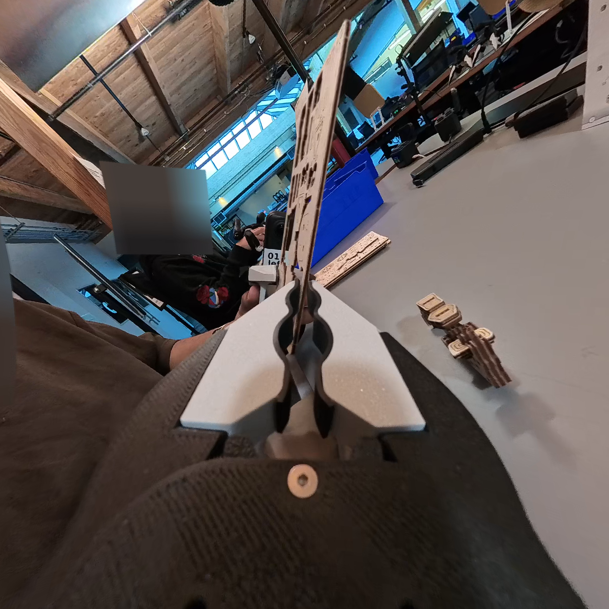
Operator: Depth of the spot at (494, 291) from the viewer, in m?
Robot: 0.205 m
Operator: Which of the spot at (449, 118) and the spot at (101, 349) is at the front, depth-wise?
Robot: The spot at (101, 349)
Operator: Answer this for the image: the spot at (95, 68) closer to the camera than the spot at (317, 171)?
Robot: No
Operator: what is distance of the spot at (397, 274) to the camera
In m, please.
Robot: 0.327 m
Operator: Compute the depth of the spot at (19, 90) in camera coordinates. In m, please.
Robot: 2.251 m
